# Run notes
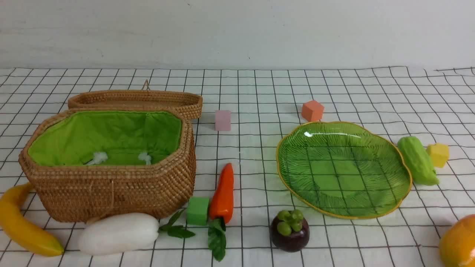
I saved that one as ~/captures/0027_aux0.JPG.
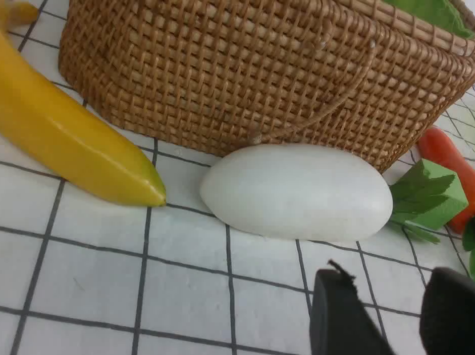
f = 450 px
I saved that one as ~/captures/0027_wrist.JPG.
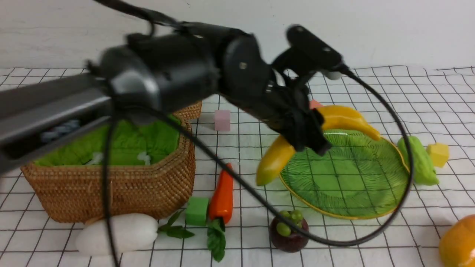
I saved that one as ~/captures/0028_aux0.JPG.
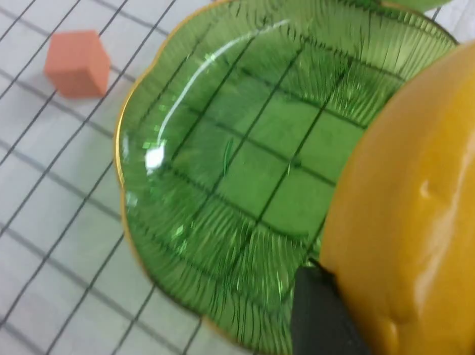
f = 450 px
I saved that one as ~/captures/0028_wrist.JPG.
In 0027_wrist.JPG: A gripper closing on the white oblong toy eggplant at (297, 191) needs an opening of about two inches.
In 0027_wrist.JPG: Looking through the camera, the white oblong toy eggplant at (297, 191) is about ten inches away.
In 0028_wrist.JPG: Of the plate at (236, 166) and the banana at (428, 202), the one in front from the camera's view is the banana.
